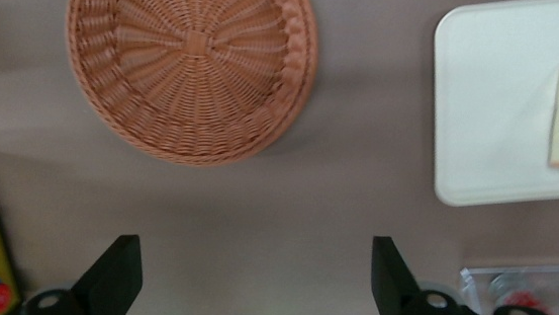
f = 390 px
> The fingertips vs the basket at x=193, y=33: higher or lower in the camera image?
In the camera image, the fingertips appear lower than the basket at x=193, y=33.
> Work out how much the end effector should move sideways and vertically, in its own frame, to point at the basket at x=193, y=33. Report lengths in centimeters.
Go 10.3 cm to the left and 9.8 cm up.
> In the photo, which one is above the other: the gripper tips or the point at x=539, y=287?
The gripper tips appear above the point at x=539, y=287 in the photo.
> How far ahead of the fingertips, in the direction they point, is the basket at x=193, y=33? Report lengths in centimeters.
34.0 cm more.
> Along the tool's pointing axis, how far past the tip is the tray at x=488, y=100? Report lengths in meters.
About 0.347 m along the axis.
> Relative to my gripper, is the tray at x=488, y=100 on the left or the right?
Going by the photo, right.
